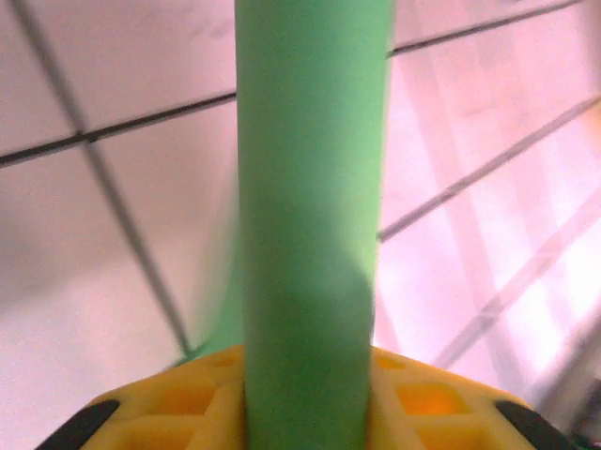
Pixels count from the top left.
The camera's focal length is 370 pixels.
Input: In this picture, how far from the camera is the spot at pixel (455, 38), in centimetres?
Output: 26.7 centimetres
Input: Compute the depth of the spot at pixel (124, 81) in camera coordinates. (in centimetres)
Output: 15.0 centimetres
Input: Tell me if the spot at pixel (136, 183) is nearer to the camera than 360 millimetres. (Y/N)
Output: Y
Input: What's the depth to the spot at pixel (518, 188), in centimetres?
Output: 30.6 centimetres
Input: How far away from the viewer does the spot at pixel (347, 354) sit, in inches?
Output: 2.5 inches
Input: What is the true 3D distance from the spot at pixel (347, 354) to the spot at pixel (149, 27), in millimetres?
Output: 158 millimetres
